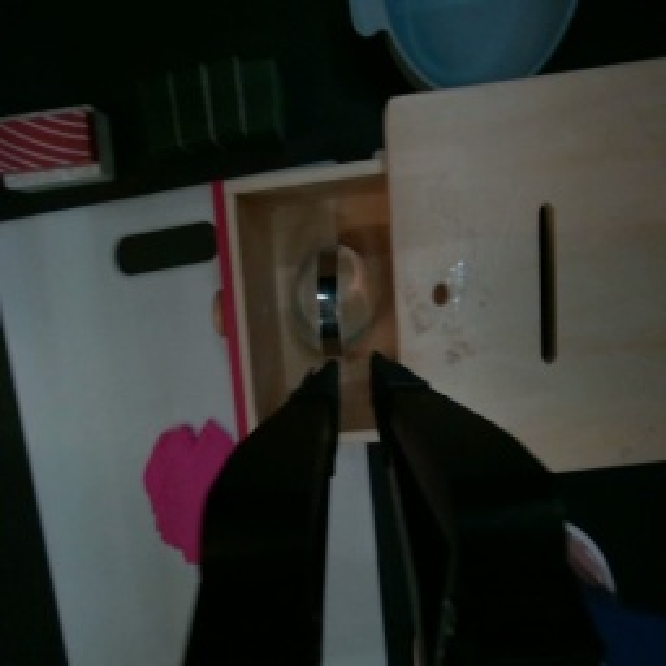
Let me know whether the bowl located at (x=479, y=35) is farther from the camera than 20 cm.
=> yes
